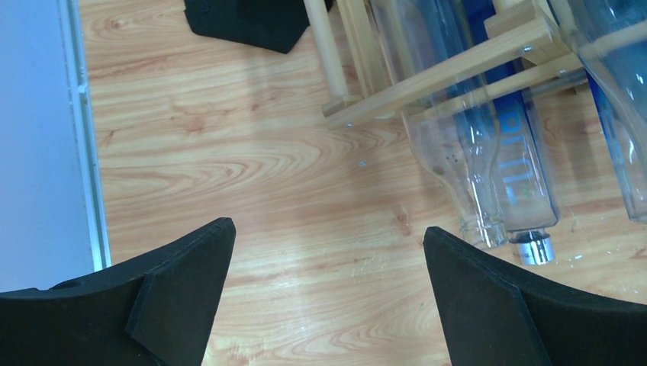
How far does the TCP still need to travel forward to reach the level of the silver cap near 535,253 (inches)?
2.5 in ahead.

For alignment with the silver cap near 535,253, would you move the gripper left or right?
Right, judging by the image.

